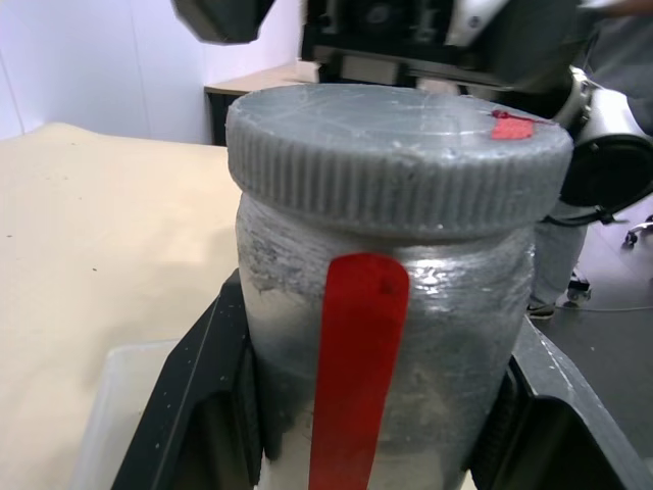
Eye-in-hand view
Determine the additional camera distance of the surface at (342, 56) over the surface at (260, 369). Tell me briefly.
Close to 7.3 cm.

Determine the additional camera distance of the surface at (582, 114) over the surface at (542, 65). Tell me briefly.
Close to 14.6 cm.

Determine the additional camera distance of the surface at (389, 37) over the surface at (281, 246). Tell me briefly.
Close to 7.2 cm.

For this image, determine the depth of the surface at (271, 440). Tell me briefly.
It's roughly 6.8 cm from the lens.

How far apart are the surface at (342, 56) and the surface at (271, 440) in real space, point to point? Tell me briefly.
My estimate is 12.1 cm.

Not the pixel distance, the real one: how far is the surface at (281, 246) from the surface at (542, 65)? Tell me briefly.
approx 10.5 cm

